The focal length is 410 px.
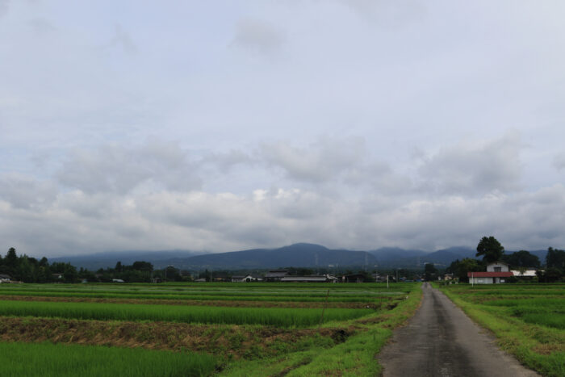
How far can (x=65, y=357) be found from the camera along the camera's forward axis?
14.6m

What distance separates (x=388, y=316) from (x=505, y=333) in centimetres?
885

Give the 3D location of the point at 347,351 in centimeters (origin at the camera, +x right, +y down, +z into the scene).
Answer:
(237, 595, 1488)

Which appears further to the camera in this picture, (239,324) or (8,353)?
(239,324)

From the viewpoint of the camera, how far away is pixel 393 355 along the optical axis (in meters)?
14.3

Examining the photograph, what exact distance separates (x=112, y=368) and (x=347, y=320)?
647 inches

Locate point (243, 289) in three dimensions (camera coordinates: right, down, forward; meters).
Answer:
(-6.99, 18.02, 72.88)

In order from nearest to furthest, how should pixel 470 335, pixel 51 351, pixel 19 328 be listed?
pixel 51 351 → pixel 470 335 → pixel 19 328

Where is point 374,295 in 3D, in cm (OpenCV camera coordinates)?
(1220, 1418, 5431)

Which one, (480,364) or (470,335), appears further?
(470,335)

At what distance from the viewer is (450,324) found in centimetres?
2286

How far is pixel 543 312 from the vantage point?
30.5 metres

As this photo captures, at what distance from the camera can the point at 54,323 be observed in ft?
73.7

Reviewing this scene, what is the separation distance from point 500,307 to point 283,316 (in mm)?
23003

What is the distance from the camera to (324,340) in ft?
57.9

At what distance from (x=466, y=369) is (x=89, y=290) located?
211ft

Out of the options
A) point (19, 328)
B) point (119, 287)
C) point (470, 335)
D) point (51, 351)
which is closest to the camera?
point (51, 351)

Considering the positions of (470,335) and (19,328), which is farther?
(19,328)

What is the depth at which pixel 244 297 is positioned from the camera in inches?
1845

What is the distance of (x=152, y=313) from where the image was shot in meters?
26.1

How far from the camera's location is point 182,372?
1309cm

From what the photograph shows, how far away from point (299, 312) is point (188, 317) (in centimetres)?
697

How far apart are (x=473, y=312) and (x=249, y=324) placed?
17.4m
